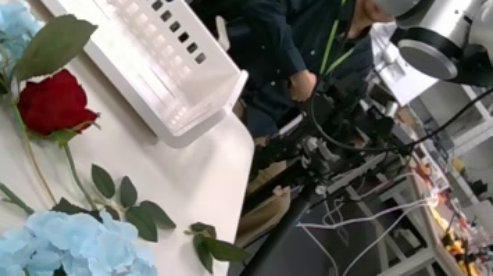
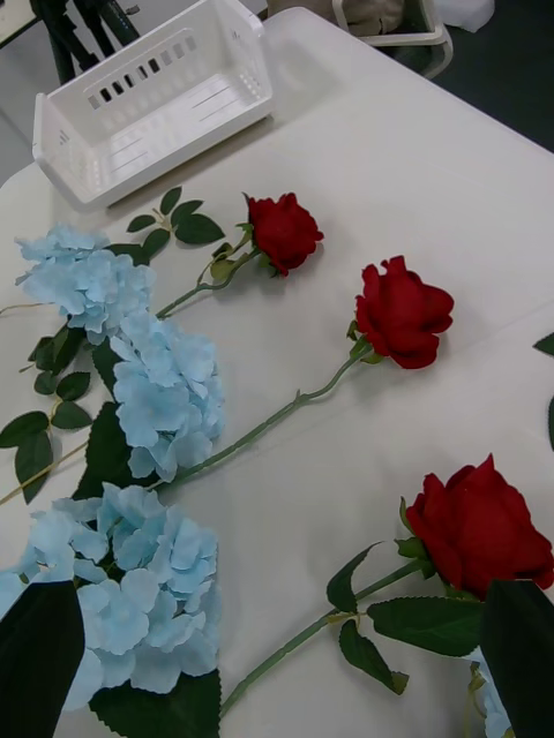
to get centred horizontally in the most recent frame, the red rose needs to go left.
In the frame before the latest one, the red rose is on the left.
